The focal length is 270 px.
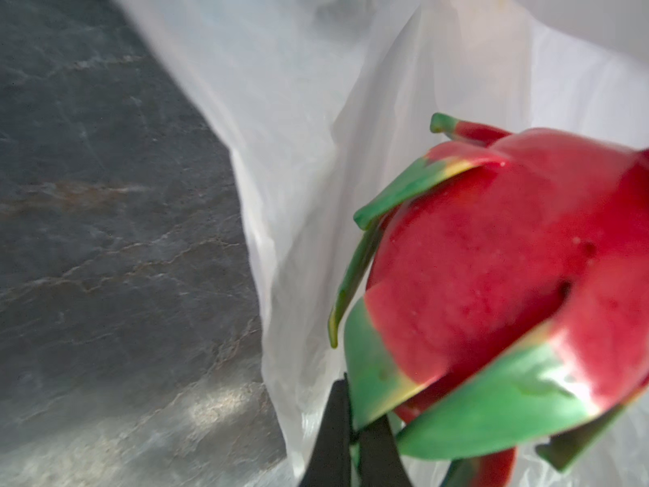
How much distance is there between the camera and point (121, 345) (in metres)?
0.128

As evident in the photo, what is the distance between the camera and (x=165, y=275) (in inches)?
5.40

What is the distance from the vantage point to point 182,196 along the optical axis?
14.1cm

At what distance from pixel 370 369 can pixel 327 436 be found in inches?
0.72

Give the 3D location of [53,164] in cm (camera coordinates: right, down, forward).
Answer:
(-10.5, -2.9, 11.7)

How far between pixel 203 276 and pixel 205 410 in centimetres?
6.4

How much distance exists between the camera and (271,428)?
166 millimetres

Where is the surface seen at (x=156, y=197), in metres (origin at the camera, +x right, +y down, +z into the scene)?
(-0.077, -0.020, 0.135)

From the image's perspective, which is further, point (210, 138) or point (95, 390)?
point (210, 138)

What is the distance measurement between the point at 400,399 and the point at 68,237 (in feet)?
0.450

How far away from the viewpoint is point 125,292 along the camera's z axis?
12.9cm

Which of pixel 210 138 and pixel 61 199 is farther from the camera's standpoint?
pixel 210 138

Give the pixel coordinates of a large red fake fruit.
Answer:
(523, 270)

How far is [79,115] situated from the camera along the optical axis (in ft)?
0.396

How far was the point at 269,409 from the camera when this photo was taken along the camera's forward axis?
0.166 m

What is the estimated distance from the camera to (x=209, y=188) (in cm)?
14.7

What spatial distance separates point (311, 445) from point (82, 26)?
23.3 cm
